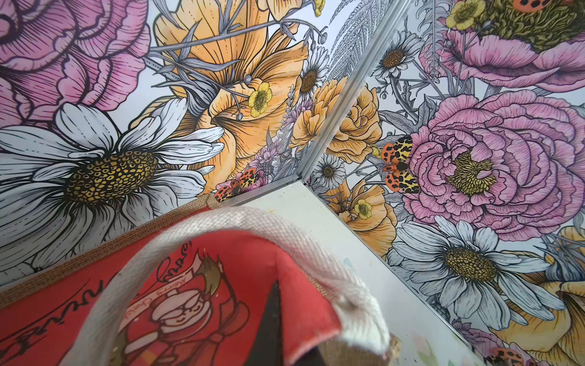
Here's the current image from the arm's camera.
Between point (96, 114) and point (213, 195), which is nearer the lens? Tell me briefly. Pretty sure it's point (96, 114).
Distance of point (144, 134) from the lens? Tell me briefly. Point (144, 134) sits about 27.3 cm away.
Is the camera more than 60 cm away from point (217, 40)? No
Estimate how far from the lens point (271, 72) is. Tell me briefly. It's 37.1 cm away.
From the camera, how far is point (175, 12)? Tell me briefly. Its depth is about 21.9 cm.
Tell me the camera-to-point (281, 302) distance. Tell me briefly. The depth is 8.0 cm.
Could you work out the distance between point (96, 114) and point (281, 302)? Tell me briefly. 27.2 cm or so.
